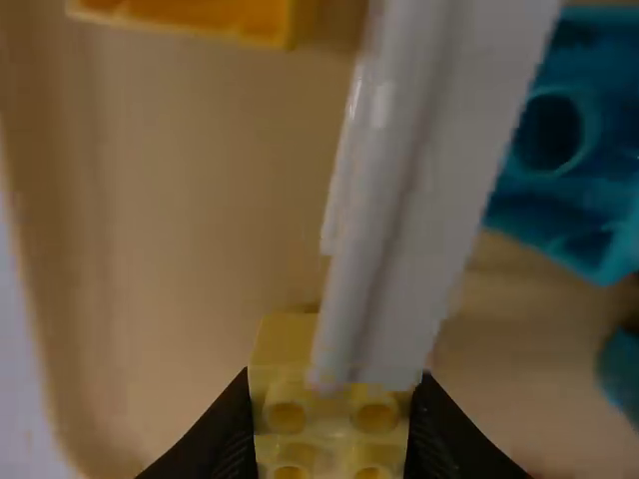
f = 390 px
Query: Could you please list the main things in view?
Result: There are yellow blocks, a long white or grey piece, teal pieces, a tan surface and black gripper fingers.
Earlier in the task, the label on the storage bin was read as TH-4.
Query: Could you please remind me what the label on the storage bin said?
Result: TH-4
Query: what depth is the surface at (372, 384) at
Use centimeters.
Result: 7.3 centimetres
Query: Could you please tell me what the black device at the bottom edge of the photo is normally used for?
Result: Gripping and holding objects
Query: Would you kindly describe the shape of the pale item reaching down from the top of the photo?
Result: It is long and straight, like a bar.
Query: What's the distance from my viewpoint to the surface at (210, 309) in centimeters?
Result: 10.5 centimetres
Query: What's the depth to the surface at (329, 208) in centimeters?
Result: 8.9 centimetres
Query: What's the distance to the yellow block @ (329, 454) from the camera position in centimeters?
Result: 7.8 centimetres
